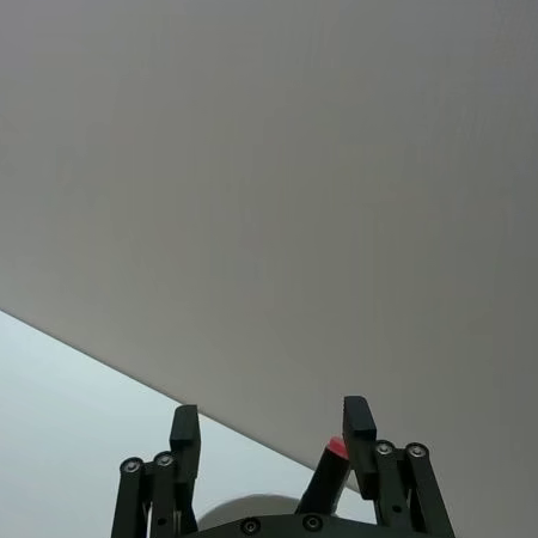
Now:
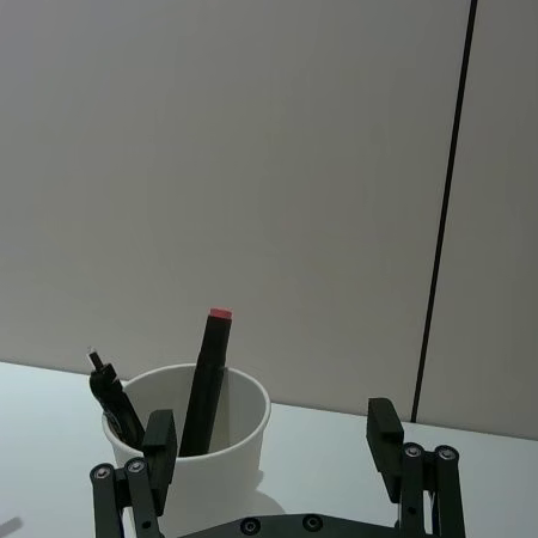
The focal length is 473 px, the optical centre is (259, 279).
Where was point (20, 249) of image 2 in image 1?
[142, 259]
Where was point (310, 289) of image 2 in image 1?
[465, 396]
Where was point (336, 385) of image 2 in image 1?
[469, 514]
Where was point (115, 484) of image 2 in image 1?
on the gripper
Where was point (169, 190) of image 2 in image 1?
[313, 236]
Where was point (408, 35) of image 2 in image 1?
out of view
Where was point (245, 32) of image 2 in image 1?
[459, 59]
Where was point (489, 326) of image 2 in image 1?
out of view
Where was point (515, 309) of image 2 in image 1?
out of view
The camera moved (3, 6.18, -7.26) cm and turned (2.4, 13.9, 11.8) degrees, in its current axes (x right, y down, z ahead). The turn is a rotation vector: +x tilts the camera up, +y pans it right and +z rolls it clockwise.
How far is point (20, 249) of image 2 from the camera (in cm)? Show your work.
Match in image 1: (142, 259)
Lens distortion: small
Corrected for the turn = (142, 259) rotated by (-2.4, -13.9, -11.8) degrees = (11, 317)
Disparity in y = 317 − 249 = 68 px
Pixels from centre = 317 − 279 = 38 px
Depth = (focal length × move down − pixels from centre × move ahead) ÷ disparity = (473 × 6.18 − 38 × (-7.26)) ÷ 68 = (2923.14 − (-275.88)) ÷ 68 = 3199.02 ÷ 68 = 47.0 cm
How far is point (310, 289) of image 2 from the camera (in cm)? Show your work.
Match in image 1: (465, 396)
Lens distortion: small
Corrected for the turn = (465, 396) rotated by (-2.4, -13.9, -11.8) degrees = (361, 377)
Disparity in y = 377 − 289 = 88 px
Pixels from centre = 377 − 279 = 98 px
Depth = (focal length × move down − pixels from centre × move ahead) ÷ disparity = (473 × 6.18 − 98 × (-7.26)) ÷ 88 = (2923.14 − (-711.48)) ÷ 88 = 3634.62 ÷ 88 = 41.3 cm
